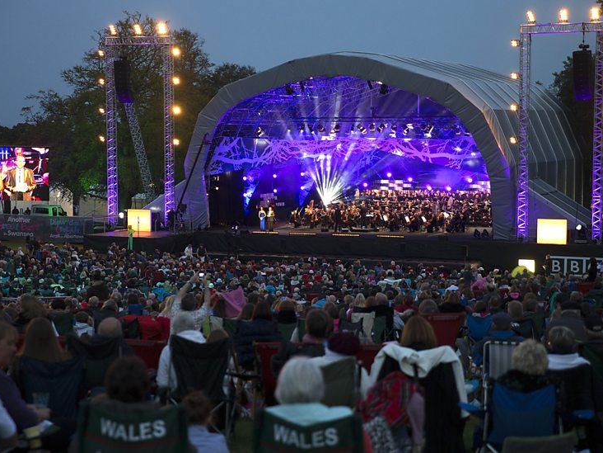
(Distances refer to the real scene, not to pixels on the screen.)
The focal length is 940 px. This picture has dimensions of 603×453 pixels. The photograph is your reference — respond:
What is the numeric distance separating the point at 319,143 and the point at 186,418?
1286 inches

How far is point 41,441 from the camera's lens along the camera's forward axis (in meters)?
5.57

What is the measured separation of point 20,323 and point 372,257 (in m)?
23.5

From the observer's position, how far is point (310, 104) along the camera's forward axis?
1403 inches

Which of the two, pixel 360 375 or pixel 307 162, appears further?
pixel 307 162

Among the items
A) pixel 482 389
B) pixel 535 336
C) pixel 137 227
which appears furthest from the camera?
pixel 137 227

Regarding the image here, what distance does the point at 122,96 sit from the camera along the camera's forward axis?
34.8 metres

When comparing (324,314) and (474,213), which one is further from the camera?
(474,213)

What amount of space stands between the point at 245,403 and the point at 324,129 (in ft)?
91.5

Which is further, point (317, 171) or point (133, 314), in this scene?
point (317, 171)

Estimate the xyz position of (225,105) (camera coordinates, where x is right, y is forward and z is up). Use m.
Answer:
(-2.85, 35.09, 4.53)

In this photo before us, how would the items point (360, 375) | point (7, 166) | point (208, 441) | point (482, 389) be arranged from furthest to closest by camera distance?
1. point (7, 166)
2. point (482, 389)
3. point (360, 375)
4. point (208, 441)

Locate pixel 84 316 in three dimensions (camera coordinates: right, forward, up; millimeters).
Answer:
(-2399, 10390, -993)

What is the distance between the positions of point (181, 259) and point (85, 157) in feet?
79.0

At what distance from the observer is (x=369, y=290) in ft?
48.8

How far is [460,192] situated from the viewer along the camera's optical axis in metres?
40.5

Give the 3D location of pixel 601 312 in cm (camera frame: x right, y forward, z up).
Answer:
(388, 1202, -111)

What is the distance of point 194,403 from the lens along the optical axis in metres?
4.93

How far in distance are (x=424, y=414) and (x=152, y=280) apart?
15.2 metres

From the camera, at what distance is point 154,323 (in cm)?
984

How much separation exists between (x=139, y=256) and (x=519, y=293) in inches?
545

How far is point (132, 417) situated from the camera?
4481 millimetres

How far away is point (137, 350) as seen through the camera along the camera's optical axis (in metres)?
8.28
